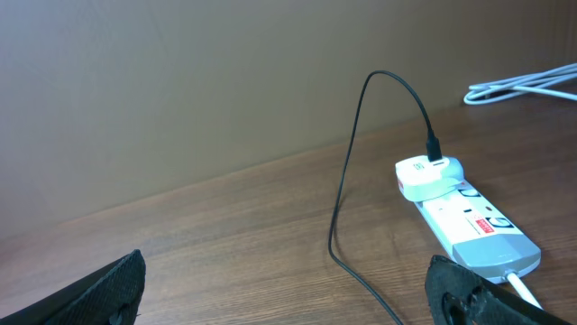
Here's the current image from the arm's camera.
* **the spot at pixel (98, 265) depth value:** 49.4cm
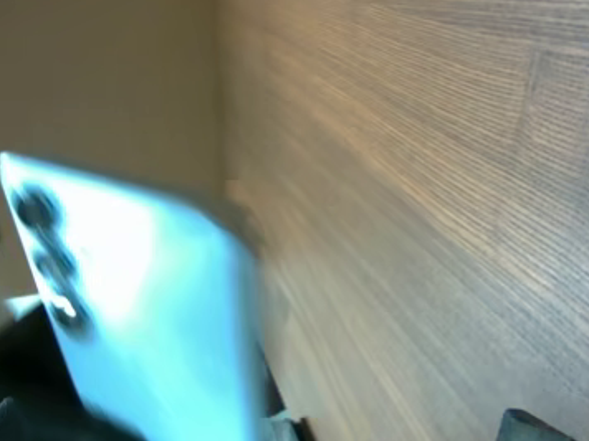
* **the spot at pixel (234, 131) depth value:** 68.6cm
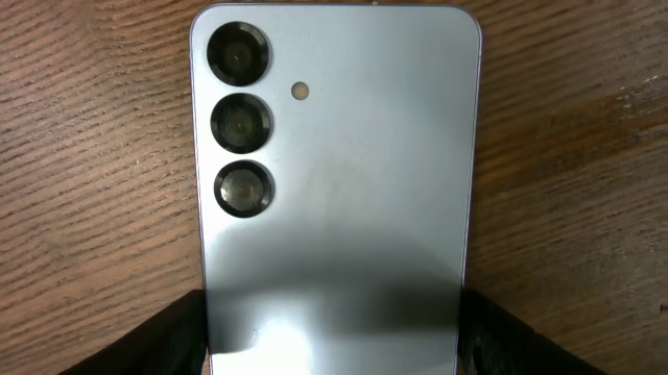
* **the spot at pixel (65, 315) depth value:** 10.1cm
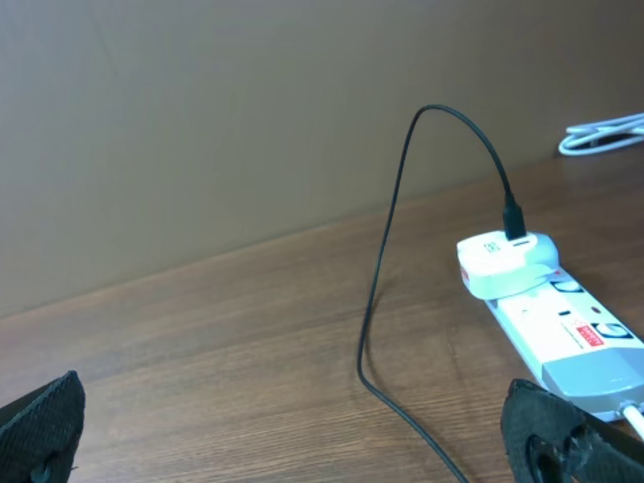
* **the spot at pixel (125, 30) depth value:** 51.4cm
